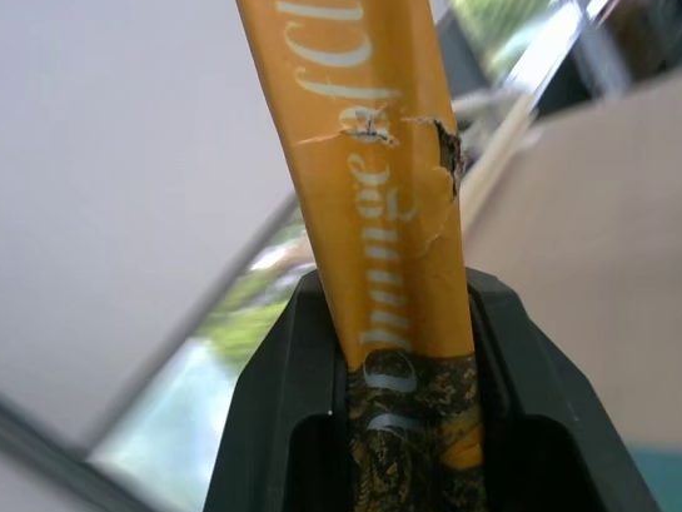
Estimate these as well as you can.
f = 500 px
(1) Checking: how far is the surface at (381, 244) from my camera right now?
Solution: Its depth is about 6.3cm.
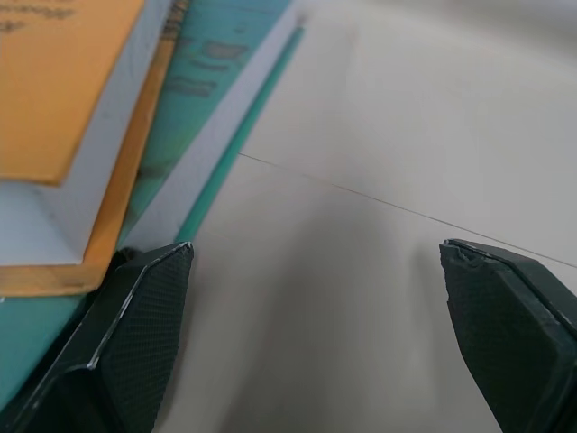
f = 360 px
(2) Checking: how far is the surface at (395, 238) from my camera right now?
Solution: Its depth is about 12.1cm.
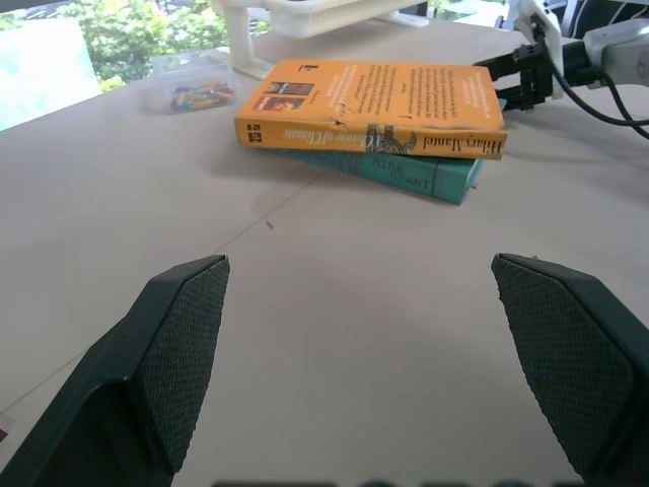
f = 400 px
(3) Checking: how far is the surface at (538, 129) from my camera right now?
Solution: Its depth is about 42.5cm.
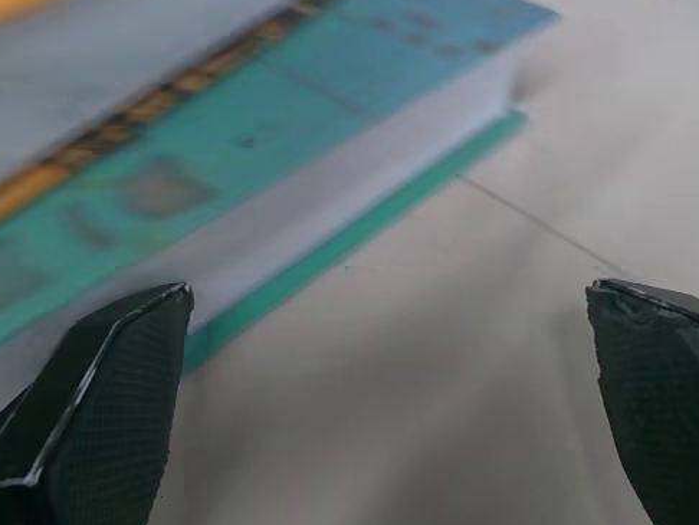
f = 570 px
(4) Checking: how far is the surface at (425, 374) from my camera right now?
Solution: Its depth is about 10.9cm.
